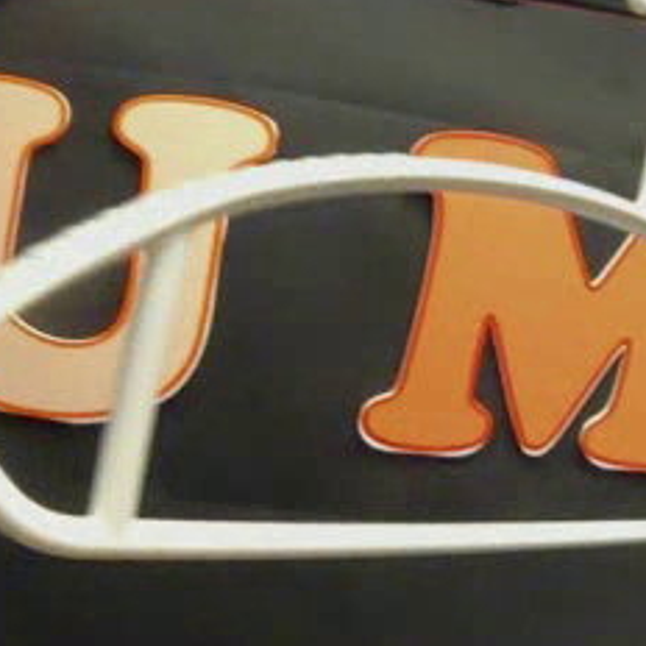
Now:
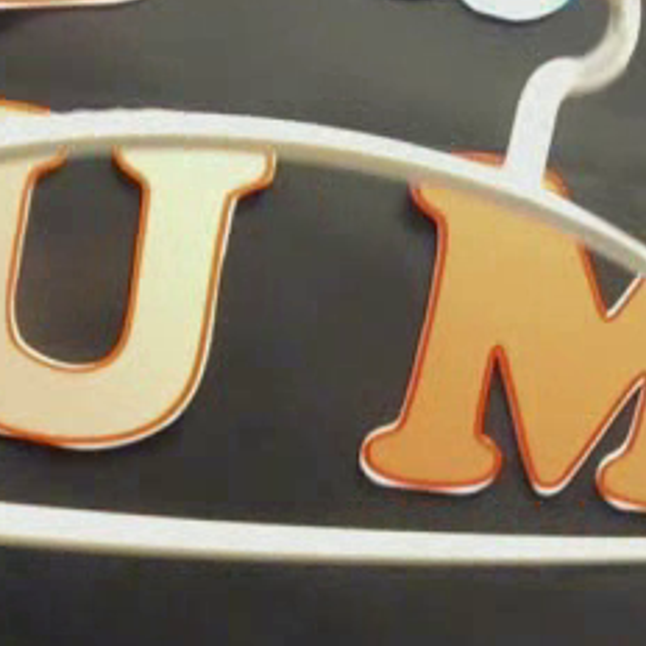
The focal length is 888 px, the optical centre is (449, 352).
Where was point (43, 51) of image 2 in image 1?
[36, 25]
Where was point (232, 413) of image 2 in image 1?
[232, 384]
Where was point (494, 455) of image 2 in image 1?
[485, 419]
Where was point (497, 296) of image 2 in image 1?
[489, 267]
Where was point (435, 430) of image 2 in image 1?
[430, 396]
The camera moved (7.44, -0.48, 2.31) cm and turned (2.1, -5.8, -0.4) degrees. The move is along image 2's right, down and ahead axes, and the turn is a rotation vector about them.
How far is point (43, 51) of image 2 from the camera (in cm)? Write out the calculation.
Match in image 1: (36, 25)
Lens distortion: too large to triangulate
Estimated depth ≈ 70.7 cm
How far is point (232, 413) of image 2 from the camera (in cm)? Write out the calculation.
Match in image 1: (232, 384)
Lens distortion: too large to triangulate
Estimated depth ≈ 74.2 cm
